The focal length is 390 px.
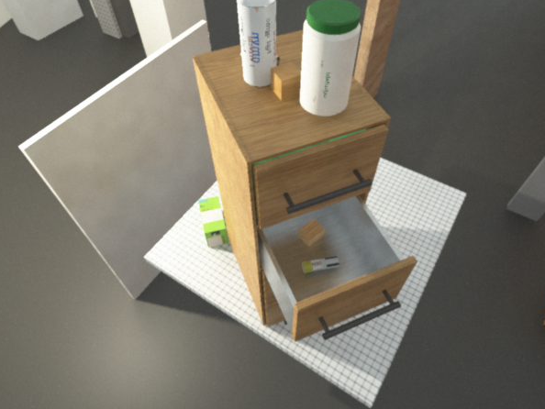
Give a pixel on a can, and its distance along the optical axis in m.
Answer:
[258, 34], 0.544 m

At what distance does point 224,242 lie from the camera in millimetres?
1170

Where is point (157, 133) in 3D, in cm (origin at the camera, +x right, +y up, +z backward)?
(-43.1, 26.6, -145.0)

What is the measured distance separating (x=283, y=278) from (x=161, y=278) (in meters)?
1.397

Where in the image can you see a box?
[213, 221]

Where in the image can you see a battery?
[320,264]

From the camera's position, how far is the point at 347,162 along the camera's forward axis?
1.944 feet

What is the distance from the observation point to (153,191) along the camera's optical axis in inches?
62.35

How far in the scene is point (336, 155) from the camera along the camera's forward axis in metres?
0.568

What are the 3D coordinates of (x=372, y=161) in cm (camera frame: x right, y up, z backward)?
(15.9, 6.8, -61.8)

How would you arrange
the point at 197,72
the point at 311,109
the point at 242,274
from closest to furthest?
the point at 311,109, the point at 197,72, the point at 242,274

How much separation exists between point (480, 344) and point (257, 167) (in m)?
1.610

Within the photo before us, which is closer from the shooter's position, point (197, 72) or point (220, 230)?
point (197, 72)

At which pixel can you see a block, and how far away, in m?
(311, 232), 0.788 m

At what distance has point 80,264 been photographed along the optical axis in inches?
76.35

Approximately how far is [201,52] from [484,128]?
1927 mm

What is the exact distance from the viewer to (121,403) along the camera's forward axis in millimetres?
1560

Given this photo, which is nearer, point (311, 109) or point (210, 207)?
point (311, 109)

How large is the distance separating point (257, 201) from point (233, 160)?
0.082 m

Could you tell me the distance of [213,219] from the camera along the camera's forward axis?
113.4cm

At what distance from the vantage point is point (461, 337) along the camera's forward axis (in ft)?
5.561
